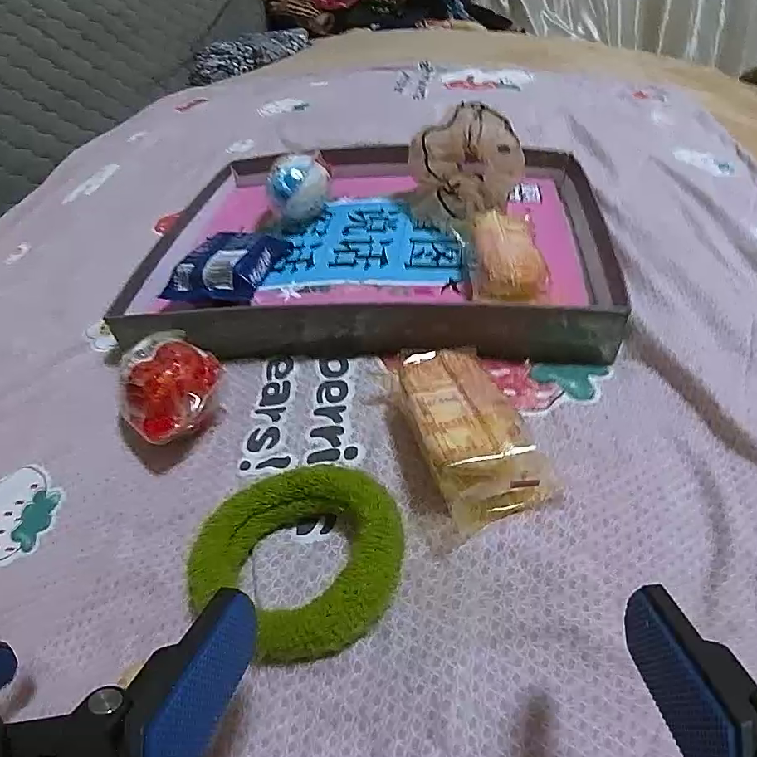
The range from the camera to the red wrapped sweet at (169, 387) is 20.6cm.
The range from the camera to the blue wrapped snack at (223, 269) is 27.8cm.
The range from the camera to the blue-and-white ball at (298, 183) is 31.5cm.
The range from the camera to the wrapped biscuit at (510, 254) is 27.2cm.
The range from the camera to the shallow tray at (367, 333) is 25.8cm.
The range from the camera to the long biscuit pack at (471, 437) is 18.6cm.
